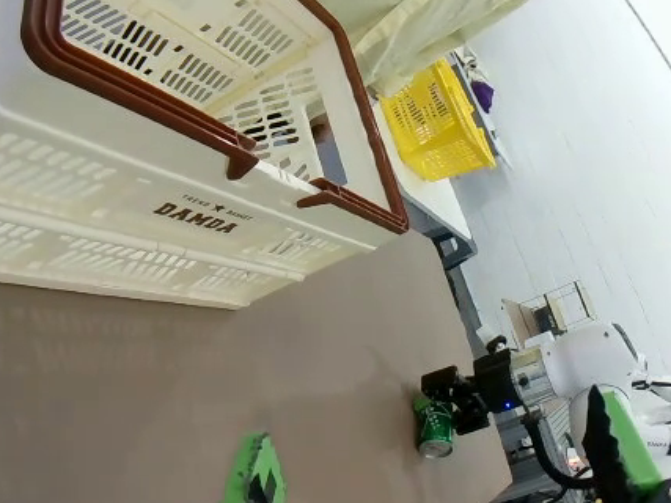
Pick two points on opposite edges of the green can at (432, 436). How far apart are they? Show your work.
Real span ≈ 8.9 cm
Opposite edges: (432, 401), (432, 458)
Span in pixels = 458 − 401 = 57 px
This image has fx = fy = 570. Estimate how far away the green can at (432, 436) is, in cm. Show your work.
Depth = focal length × real span ÷ span in pixels = 570 × 8.9 ÷ 57 = 89.0 cm
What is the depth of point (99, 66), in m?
0.206
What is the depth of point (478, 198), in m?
4.787
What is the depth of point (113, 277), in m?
0.392
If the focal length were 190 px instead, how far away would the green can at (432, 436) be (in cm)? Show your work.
Depth = focal length × real span ÷ span in pixels = 190 × 8.9 ÷ 57 = 29.7 cm
